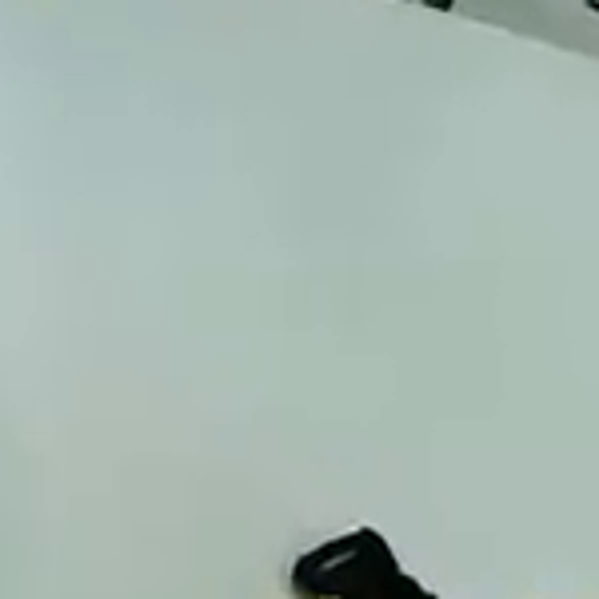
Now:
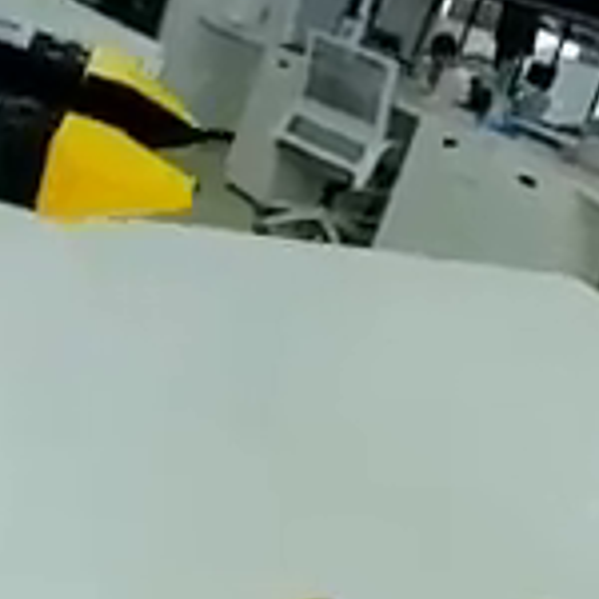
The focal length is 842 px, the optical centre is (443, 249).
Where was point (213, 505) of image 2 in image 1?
[143, 199]
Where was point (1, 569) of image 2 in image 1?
out of view
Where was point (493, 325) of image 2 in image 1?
[551, 94]
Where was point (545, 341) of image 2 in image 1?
out of view
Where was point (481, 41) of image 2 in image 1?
out of view
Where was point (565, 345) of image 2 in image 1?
out of view
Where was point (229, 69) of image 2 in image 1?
out of view
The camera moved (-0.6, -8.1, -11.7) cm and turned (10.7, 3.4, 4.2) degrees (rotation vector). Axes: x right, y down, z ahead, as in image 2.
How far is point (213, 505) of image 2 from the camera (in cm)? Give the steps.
Match in image 1: (143, 199)
Lens distortion: too large to triangulate
Depth by eye: about 37.7 cm
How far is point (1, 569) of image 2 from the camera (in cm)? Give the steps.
Match in image 1: out of view, so can't triangulate
Depth by eye: about 27.1 cm
